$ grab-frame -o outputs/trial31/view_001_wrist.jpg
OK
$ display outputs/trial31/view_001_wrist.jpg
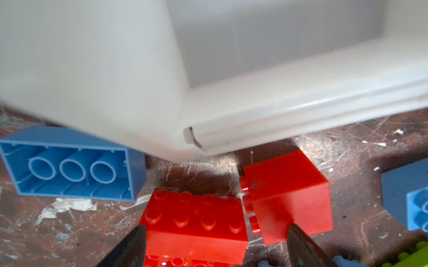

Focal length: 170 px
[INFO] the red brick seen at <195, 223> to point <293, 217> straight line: 5.5 centimeters
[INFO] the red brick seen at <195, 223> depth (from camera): 10.2 centimeters
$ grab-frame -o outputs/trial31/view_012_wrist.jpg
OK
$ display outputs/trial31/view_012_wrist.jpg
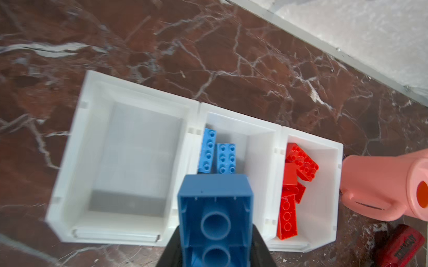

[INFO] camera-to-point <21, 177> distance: 22.1 centimeters
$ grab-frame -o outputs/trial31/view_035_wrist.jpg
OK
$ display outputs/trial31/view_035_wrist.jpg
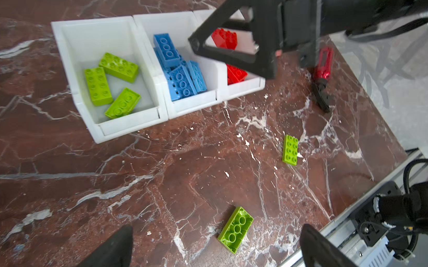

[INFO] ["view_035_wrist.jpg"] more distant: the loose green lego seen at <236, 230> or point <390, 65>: point <390, 65>
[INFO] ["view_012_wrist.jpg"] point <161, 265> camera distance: 6.6 centimeters
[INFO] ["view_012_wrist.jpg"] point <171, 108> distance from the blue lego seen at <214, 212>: 18.9 centimeters
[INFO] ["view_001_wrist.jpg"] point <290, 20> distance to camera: 8.4 centimeters
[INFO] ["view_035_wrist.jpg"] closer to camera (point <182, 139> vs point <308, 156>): point <182, 139>
